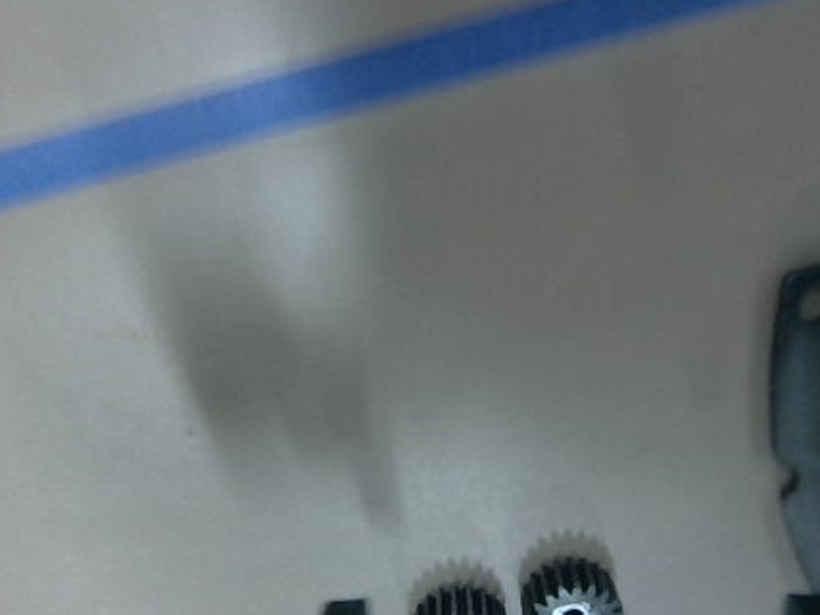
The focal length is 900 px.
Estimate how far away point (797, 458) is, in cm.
19.8
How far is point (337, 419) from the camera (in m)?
0.19
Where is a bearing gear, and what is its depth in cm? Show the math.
Pixel: (569, 598)
Endpoints: (523, 612), (623, 612)
Apparent size = 623 - 523 = 100 px
Physical size: about 2.3 cm
Depth = focal length * physical size / apparent size = 900 * 2.3 / 100 = 20.7 cm
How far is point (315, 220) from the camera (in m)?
0.18
